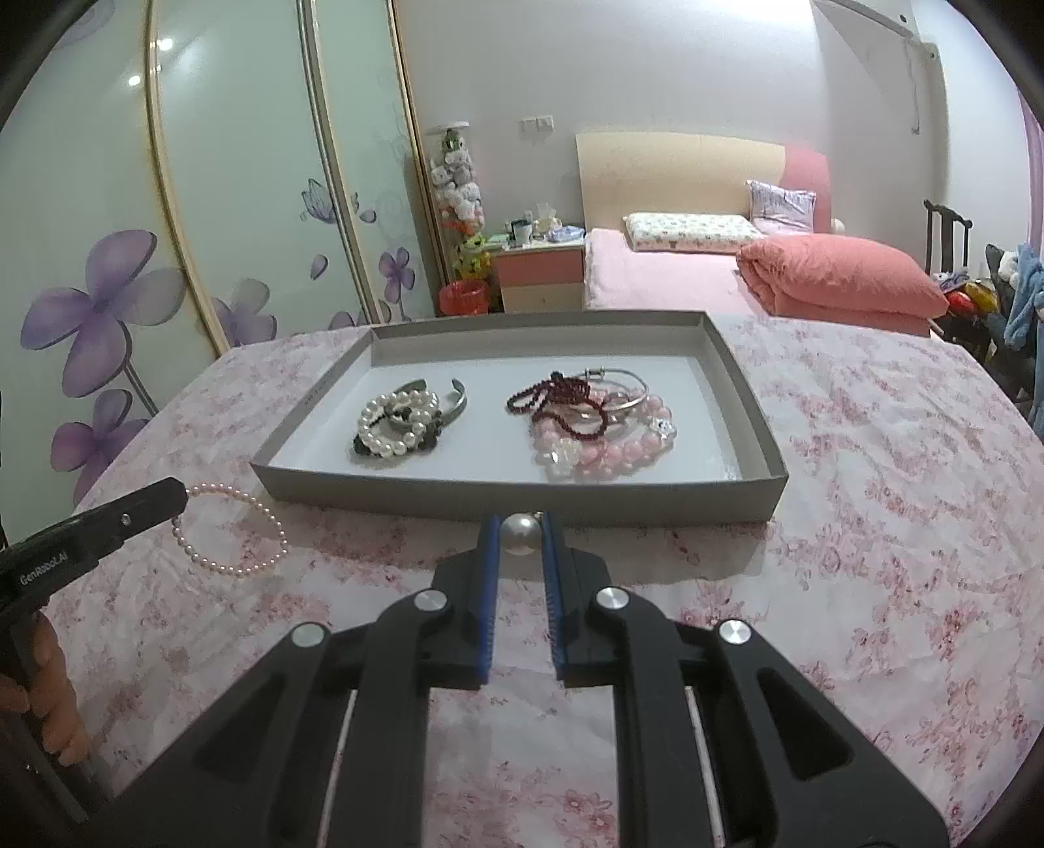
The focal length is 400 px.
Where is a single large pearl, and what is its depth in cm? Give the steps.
Pixel: (519, 533)
Endpoints: (520, 513), (520, 556)
Span in the image = 556 − 513 = 43 px
Physical span ≈ 1.3 cm
Distance = focal length × physical span ÷ span in the image = 400 × 1.3 ÷ 43 = 12.1 cm
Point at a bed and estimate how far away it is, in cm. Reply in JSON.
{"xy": [675, 278], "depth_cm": 130.1}
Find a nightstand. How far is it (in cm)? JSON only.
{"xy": [539, 278], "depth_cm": 191.6}
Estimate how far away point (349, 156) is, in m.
1.284
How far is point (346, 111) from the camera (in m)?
1.191
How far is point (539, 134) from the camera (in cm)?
173.0
